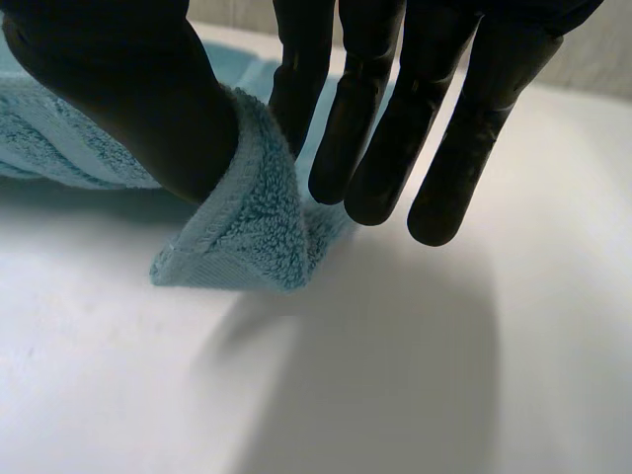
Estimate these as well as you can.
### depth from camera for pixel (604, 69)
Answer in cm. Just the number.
54.2

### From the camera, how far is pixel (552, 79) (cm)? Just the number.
56.8

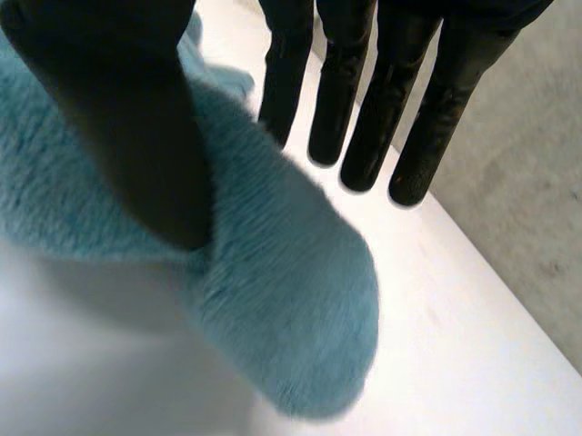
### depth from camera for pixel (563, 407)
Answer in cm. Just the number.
42.0

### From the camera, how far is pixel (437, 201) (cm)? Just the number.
70.4

